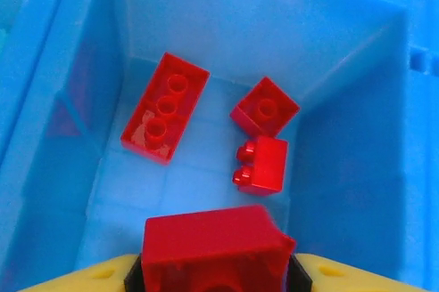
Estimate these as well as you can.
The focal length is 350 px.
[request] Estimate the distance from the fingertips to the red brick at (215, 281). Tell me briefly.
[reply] 1.6 cm in a straight line.
